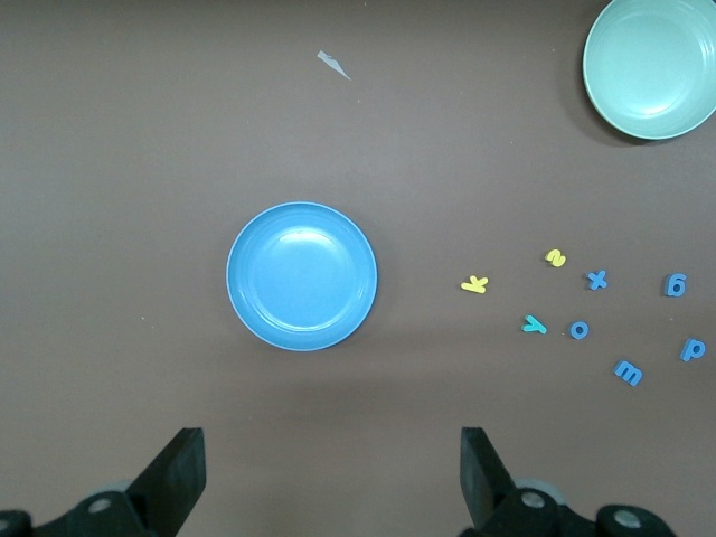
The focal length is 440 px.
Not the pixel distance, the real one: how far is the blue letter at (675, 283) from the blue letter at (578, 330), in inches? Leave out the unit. 5.8
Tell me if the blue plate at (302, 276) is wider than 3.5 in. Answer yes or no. yes
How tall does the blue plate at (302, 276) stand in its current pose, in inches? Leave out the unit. 0.8
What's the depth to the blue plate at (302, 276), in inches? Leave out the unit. 23.1
